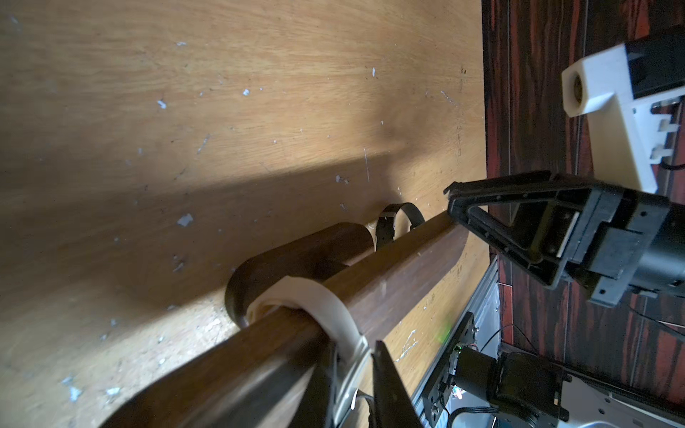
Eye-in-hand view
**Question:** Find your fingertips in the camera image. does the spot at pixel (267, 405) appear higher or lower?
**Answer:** lower

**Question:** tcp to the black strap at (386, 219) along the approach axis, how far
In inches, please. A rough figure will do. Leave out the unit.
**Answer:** 6

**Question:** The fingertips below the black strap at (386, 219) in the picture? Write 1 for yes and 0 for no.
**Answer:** 1

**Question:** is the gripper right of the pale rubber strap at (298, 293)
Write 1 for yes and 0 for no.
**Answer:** 1

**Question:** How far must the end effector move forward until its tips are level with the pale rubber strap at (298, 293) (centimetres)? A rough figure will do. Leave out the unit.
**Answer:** 1

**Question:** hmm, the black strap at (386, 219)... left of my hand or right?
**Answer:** right

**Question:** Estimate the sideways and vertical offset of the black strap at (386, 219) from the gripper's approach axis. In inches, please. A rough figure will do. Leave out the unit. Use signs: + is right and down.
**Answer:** 1, 1

